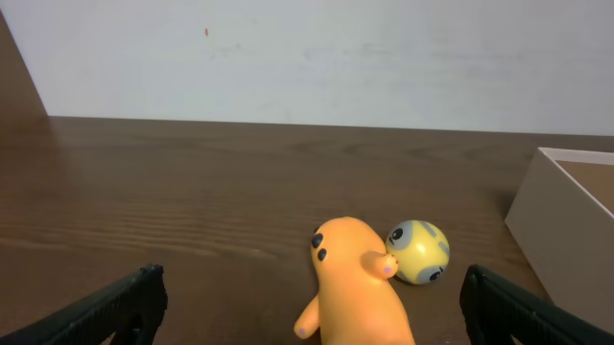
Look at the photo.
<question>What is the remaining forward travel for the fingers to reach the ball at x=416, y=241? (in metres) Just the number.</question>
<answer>0.148</answer>
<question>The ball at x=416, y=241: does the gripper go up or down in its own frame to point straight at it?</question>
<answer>down</answer>
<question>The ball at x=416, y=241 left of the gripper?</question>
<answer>No</answer>
